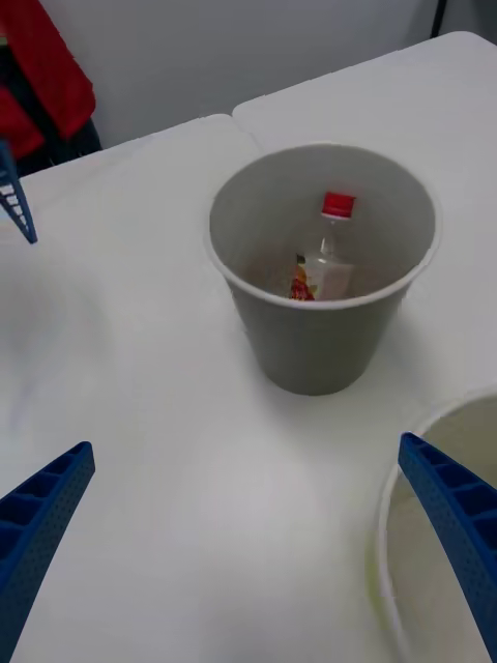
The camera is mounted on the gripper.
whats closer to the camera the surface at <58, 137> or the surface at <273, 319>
The surface at <273, 319> is nearer the lens.
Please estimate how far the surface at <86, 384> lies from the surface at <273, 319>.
Close to 32.0 cm.
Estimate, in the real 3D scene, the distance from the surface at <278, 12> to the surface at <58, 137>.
Looks like 74.0 cm.
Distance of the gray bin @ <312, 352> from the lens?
It's about 39.3 cm away.
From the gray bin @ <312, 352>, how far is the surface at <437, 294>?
That's roughly 27.9 cm.
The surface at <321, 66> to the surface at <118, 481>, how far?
Just about 143.9 cm.
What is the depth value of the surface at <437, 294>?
Close to 56.7 cm.
